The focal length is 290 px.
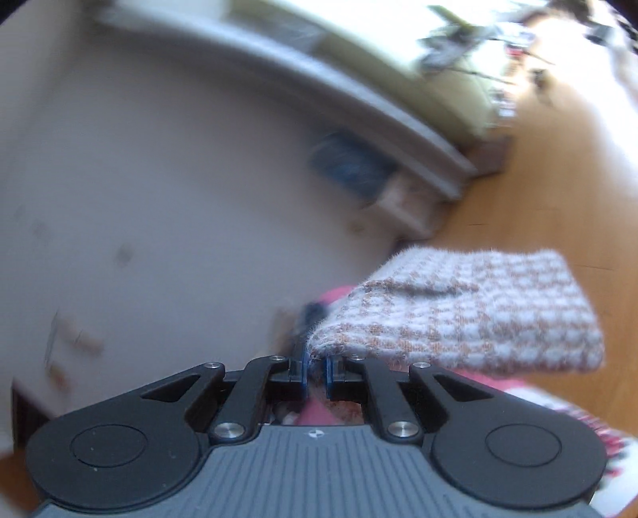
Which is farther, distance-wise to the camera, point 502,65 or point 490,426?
point 502,65

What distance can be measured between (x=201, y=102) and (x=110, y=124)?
573 mm

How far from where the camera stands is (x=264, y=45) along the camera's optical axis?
3.465 ft

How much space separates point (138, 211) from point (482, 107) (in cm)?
196.8

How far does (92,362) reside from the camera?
1361mm

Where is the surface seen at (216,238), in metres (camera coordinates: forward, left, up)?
(1.481, 0.515, 0.169)

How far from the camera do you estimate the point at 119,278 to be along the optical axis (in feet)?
4.530

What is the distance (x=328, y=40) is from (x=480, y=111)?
89.2cm

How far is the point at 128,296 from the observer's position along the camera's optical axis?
1398 mm

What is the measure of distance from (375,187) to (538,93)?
1068 mm

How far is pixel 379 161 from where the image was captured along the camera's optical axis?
1365 mm

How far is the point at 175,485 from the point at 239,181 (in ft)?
5.160

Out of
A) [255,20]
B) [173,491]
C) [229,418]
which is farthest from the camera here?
[255,20]

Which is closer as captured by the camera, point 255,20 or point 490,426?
point 490,426

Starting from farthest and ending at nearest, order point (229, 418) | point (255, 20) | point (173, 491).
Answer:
point (255, 20) > point (229, 418) > point (173, 491)

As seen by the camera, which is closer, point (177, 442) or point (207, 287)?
point (177, 442)

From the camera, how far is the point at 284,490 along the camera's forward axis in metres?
0.040

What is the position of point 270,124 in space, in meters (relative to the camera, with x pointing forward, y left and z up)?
(1.476, 0.247, 0.802)

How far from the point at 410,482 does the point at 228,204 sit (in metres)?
1.560

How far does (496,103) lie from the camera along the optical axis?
4.225 ft

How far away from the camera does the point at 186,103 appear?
1361 millimetres

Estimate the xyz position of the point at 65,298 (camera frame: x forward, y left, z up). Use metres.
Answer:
(1.301, 1.486, -0.159)

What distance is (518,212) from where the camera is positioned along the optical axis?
952 millimetres
